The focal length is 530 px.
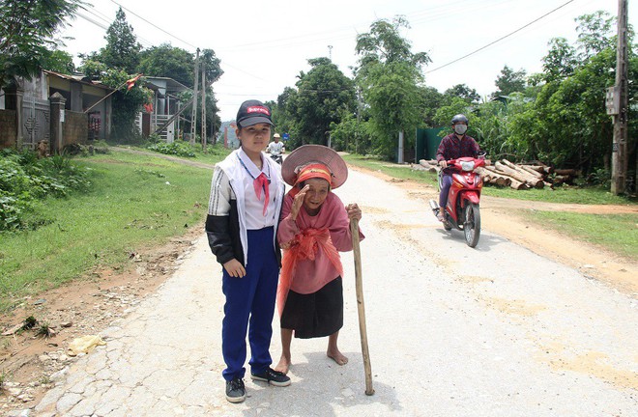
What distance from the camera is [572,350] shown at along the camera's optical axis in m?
4.17

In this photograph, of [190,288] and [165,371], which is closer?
[165,371]

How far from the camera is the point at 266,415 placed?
3191 mm

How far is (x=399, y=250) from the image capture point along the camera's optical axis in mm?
7844

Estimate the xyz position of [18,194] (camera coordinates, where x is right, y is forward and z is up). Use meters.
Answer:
(-5.65, 10.04, 0.26)

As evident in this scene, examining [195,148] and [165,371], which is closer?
[165,371]

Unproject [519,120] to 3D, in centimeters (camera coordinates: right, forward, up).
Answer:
(678, 1805, 299)

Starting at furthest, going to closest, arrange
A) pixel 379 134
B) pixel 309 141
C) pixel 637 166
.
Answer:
pixel 309 141, pixel 379 134, pixel 637 166

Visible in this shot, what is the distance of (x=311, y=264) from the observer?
3676mm

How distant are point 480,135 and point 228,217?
22.0 metres

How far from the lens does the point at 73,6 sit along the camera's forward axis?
1285cm

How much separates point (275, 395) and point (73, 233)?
613 centimetres

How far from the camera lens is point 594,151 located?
17.2 meters

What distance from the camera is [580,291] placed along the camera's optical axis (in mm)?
5738

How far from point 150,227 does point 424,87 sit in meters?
28.8

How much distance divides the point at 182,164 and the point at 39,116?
8.56 meters

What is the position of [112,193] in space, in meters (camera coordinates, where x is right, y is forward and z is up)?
(-5.03, 13.00, 0.36)

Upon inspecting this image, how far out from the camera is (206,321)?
16.0ft

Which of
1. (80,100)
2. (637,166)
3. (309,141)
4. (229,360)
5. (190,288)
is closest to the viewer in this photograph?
(229,360)

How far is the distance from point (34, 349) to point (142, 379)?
120cm

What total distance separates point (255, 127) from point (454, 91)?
5679cm

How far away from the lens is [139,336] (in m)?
4.45

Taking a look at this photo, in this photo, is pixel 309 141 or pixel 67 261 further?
pixel 309 141
